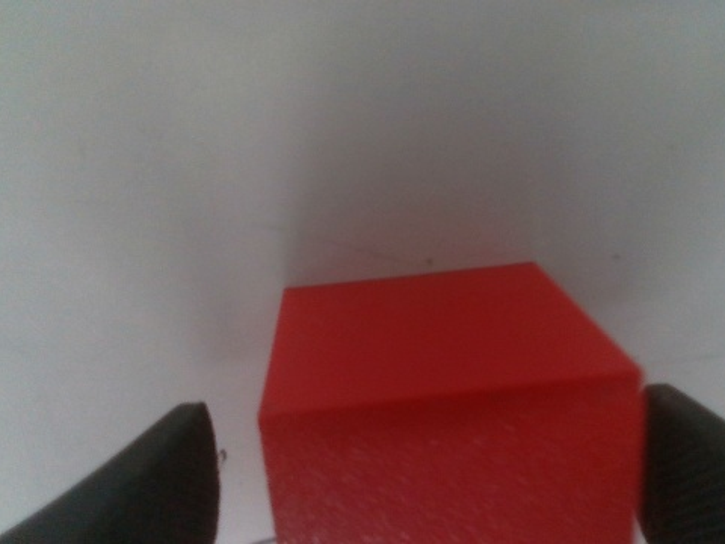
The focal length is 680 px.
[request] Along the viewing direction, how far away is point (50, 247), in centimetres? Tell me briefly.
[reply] Close to 12.6 cm.
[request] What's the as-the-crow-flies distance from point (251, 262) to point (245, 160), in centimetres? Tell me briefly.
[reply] Roughly 1.9 cm.
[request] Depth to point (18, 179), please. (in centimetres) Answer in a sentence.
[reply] It's 12.2 cm away.
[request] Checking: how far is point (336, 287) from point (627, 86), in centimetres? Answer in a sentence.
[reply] That's roughly 6.6 cm.
